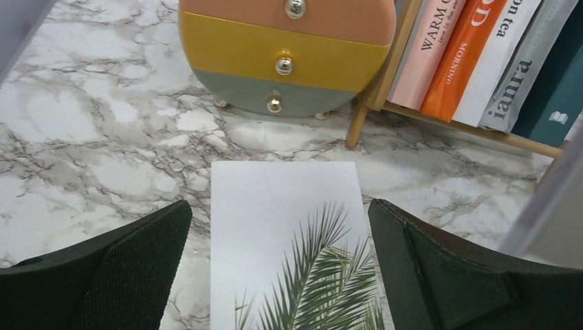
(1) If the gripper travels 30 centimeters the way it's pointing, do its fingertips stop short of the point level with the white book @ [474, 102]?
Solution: no
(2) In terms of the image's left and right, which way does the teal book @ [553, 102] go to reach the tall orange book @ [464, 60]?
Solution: left
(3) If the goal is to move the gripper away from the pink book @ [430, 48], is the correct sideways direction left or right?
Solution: left
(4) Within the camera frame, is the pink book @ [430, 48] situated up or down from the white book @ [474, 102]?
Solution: up
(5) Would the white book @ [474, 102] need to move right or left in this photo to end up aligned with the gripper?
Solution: left
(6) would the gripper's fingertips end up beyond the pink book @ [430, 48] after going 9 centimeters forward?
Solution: no
